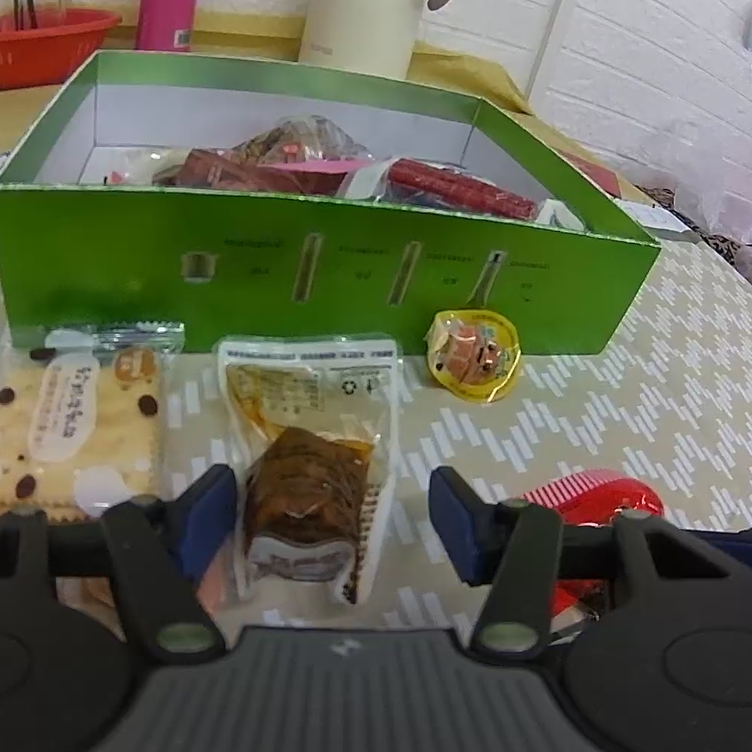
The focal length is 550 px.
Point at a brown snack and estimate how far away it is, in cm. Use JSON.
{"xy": [305, 491], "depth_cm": 13.1}
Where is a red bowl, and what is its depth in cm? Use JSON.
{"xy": [10, 57], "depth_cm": 38.0}
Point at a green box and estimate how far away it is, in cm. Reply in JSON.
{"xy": [80, 251], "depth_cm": 16.3}
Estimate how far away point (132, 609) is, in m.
0.064
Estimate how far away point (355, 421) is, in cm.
16.6
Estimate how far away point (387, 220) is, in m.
0.183
